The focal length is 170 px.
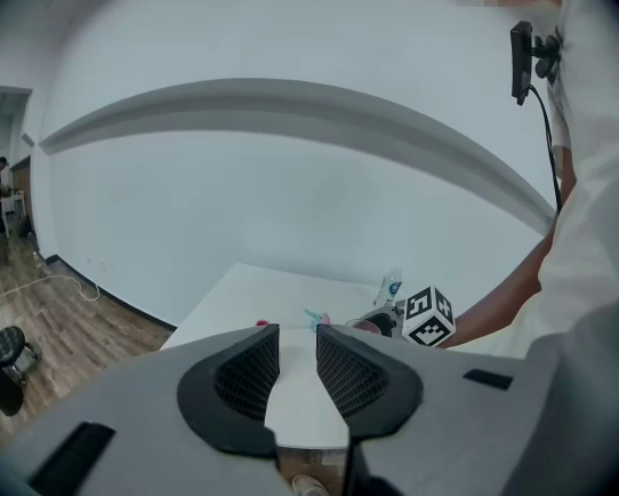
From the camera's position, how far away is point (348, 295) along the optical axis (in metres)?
0.684

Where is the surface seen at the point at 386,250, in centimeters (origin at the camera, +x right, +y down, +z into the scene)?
(35.3, 1.4, 76.0)

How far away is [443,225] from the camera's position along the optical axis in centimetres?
71.1

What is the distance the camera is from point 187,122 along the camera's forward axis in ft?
1.952

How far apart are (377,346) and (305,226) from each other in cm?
68.1

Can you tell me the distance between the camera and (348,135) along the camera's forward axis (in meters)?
0.613

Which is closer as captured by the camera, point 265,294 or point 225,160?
point 265,294

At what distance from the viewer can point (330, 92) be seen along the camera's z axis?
0.469 meters

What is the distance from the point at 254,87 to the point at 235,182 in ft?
1.285

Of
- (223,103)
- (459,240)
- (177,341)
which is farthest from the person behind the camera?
(459,240)

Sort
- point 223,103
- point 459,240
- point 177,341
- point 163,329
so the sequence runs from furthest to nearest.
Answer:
point 163,329, point 459,240, point 223,103, point 177,341

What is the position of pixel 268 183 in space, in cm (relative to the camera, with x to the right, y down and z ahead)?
(-16.9, -27.1, 68.4)

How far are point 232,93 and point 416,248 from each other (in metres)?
1.062

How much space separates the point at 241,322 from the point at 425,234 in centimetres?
82.8

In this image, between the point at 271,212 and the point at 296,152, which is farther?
the point at 271,212

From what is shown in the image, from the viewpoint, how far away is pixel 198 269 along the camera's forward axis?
0.832 meters

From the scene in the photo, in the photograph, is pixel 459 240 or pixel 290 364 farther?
pixel 459 240

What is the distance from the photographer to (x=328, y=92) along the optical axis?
470 mm

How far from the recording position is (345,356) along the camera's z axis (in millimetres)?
78

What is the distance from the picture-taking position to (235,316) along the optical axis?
0.459 m

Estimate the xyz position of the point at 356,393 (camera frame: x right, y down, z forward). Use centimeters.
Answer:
(2.3, 7.0, 6.8)

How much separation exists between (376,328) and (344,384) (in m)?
0.317

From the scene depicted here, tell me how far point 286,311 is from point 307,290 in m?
0.154
